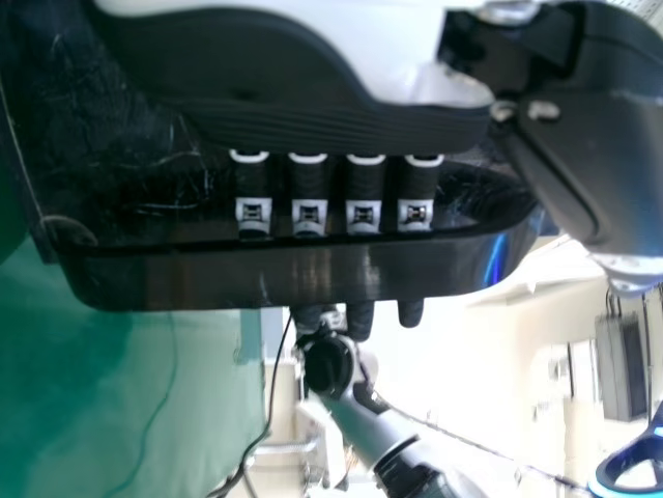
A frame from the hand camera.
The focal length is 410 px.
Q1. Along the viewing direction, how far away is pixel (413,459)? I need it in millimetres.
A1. 318

